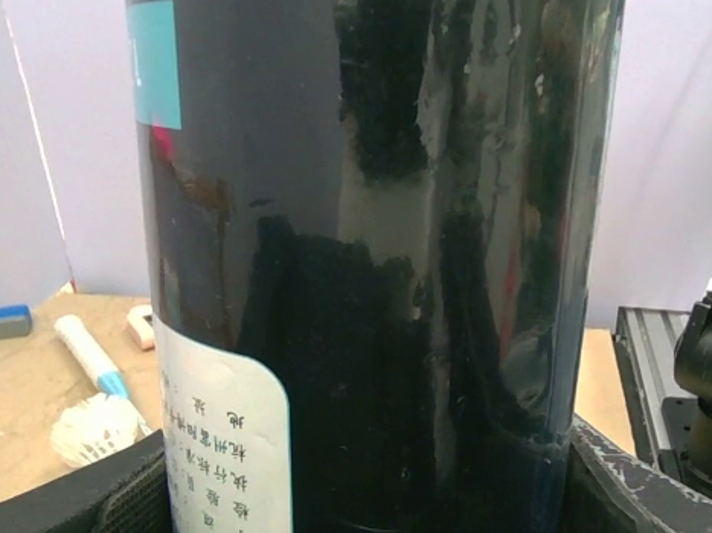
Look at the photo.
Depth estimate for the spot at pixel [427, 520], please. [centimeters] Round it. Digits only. 8
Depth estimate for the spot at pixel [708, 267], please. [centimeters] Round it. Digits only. 72
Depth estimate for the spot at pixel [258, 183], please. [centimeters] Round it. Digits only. 7
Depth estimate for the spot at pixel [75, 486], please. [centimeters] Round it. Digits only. 10
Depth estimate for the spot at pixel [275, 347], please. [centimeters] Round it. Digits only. 7
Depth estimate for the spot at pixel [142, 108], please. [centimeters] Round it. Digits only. 8
